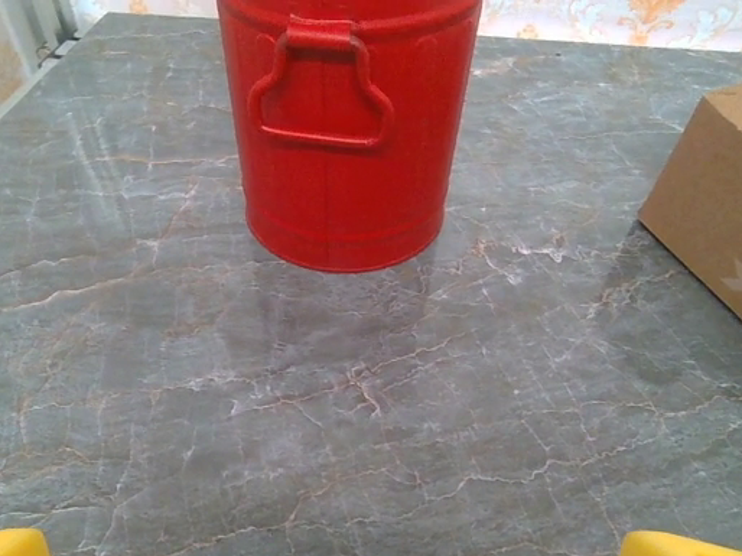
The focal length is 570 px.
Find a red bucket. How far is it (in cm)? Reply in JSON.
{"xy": [347, 130], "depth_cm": 18.5}
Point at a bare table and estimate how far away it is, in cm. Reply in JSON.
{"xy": [305, 435], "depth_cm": 18.9}
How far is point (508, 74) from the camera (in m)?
0.347
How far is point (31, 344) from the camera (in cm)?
21.4
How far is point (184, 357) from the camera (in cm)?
21.0
